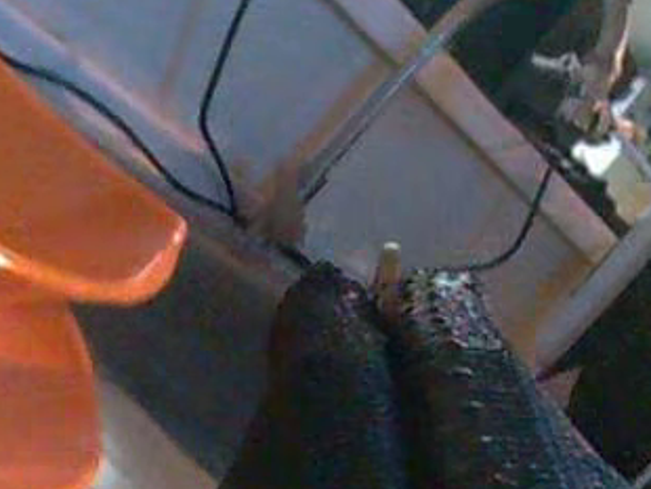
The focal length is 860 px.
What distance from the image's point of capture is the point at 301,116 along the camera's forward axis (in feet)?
2.277

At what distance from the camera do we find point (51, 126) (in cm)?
27.8

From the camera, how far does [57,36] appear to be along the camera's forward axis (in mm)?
604

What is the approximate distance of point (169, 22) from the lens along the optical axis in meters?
0.622

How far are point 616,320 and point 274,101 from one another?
34.9 centimetres

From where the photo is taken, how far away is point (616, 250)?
0.776m

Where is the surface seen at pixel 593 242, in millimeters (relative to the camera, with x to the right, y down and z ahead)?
(270, -1, 868)

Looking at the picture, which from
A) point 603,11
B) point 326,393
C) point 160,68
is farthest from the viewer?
point 160,68

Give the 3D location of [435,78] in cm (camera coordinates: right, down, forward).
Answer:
(9.2, -13.8, 71.8)

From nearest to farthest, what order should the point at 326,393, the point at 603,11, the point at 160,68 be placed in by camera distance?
the point at 326,393
the point at 603,11
the point at 160,68

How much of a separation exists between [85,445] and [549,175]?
668mm

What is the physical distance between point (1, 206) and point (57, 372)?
0.055 metres

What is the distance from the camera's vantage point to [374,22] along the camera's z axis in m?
0.664

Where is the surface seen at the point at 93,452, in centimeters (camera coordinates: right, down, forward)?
(-5.7, 5.1, 20.6)

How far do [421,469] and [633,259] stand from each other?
74.1 centimetres

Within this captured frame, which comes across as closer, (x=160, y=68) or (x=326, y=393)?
(x=326, y=393)

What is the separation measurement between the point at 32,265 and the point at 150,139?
1.617 ft

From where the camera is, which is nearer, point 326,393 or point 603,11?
point 326,393

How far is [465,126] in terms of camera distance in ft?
2.489

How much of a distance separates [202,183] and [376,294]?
593 mm

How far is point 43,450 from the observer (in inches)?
7.81

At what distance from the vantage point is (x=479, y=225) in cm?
83.6
